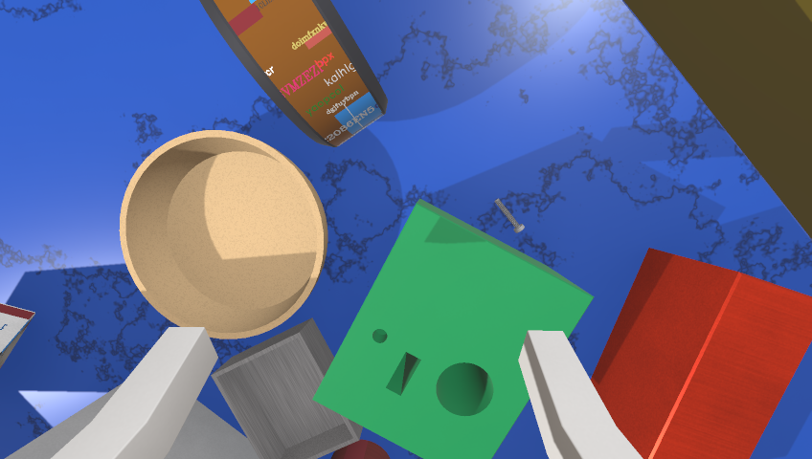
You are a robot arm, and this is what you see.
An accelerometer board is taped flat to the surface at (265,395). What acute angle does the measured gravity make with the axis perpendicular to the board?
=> 0°
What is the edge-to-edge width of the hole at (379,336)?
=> 6mm
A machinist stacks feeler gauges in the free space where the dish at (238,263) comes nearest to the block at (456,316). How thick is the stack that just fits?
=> 26mm
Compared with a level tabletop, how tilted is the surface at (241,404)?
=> 90°
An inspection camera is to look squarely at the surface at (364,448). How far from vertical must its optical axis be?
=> 85°
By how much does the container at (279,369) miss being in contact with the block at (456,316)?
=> 9mm
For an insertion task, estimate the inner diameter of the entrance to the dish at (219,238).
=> 100mm
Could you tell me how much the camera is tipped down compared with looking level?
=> 82°
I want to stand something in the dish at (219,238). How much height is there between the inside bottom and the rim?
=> 23mm
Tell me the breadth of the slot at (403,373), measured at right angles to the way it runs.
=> 7mm
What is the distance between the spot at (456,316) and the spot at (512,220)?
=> 71mm
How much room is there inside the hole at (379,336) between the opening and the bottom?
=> 8mm
